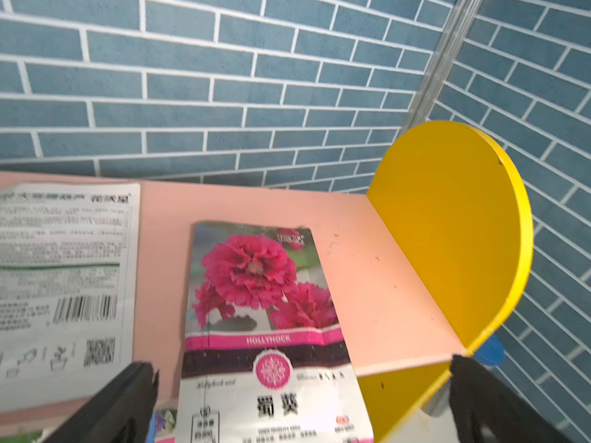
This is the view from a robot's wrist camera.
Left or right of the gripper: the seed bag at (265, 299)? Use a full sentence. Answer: To grasp the seed bag at (265, 299), the jaws have to slide left.
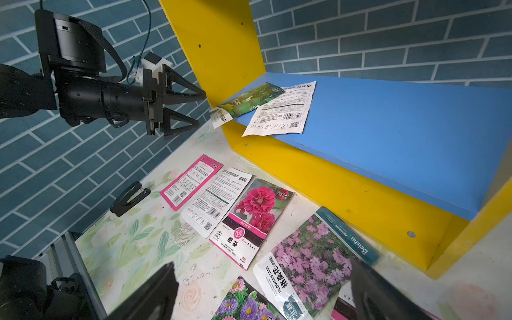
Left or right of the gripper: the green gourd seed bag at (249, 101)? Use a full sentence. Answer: To grasp the green gourd seed bag at (249, 101), the jaws have to slide left.
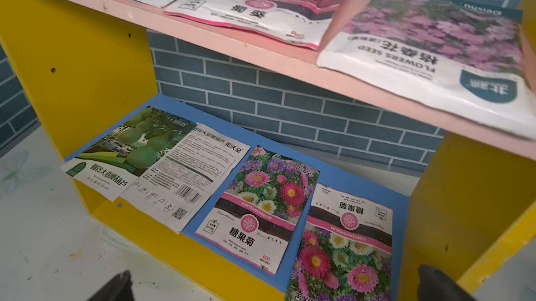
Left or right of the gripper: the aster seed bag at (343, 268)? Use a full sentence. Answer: To grasp the aster seed bag at (343, 268), the jaws have to slide right.
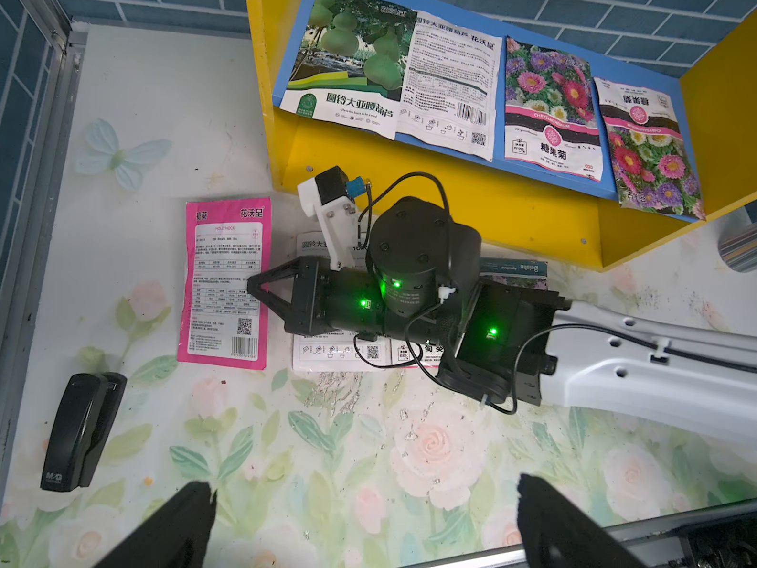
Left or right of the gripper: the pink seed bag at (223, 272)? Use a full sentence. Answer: To grasp the pink seed bag at (223, 272), the jaws have to slide left.
